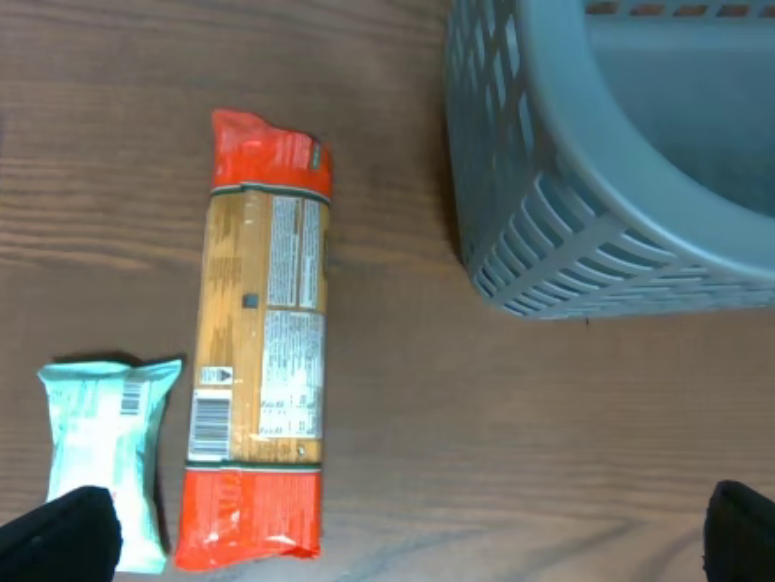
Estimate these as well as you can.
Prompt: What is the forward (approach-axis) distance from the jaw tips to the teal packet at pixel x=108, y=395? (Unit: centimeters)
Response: 21.9 centimeters

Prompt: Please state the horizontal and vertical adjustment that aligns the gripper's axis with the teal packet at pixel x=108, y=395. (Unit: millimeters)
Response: left: 169 millimeters, then down: 122 millimeters

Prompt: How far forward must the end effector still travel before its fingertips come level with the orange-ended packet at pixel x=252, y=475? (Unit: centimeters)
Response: 19.9 centimeters

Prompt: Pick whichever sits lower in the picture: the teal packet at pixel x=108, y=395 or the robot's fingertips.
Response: the robot's fingertips

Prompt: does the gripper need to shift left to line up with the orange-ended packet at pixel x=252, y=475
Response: yes

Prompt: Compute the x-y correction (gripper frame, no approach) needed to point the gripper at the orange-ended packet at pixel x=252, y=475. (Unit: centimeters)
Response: left: 8.2 centimeters, then down: 16.6 centimeters

